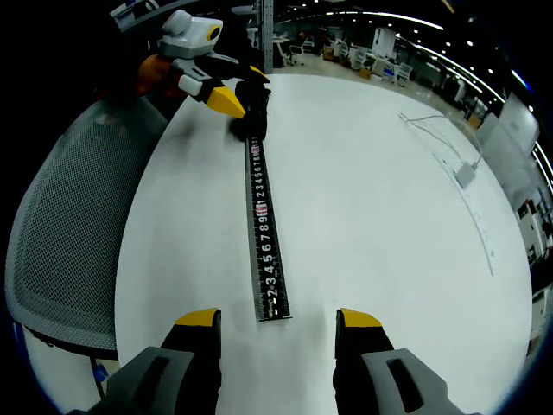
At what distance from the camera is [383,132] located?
26.0 cm

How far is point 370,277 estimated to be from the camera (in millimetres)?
149

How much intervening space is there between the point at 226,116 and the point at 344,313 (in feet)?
1.075

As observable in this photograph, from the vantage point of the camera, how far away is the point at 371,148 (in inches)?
9.27

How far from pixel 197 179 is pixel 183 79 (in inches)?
4.94

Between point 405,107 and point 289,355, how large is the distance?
0.579 m

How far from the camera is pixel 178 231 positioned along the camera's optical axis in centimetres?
17.3

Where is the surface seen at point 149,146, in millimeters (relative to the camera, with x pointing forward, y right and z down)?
(278, -262, -148)

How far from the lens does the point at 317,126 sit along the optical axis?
256 mm

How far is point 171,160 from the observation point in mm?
227

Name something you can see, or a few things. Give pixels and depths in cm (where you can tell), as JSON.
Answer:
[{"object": "case", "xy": [251, 107], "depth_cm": 22.4}, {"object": "blade", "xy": [262, 226], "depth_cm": 16.1}, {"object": "grey mesh chair", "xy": [68, 226]}]

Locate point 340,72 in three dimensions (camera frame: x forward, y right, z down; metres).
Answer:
(2.765, 1.298, -3.116)

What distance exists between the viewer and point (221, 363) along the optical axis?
113 millimetres

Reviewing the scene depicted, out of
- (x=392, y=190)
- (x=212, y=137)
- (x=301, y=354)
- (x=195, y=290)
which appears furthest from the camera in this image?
(x=212, y=137)

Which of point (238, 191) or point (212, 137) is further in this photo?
point (212, 137)

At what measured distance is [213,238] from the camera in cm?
16.9

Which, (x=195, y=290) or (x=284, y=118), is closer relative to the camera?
(x=195, y=290)

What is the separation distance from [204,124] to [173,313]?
0.289 meters
